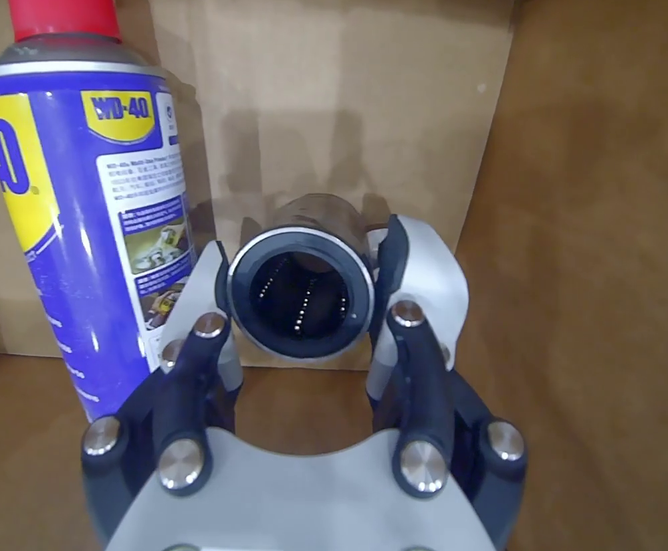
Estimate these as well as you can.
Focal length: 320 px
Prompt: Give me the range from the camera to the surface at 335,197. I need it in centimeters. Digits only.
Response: 15.2

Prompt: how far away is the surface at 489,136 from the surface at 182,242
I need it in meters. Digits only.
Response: 0.154

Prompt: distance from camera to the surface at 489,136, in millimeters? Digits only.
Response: 155

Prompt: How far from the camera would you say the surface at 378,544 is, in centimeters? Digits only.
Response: 5.2

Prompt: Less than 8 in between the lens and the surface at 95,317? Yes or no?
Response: Yes

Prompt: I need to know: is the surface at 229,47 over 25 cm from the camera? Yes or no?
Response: No

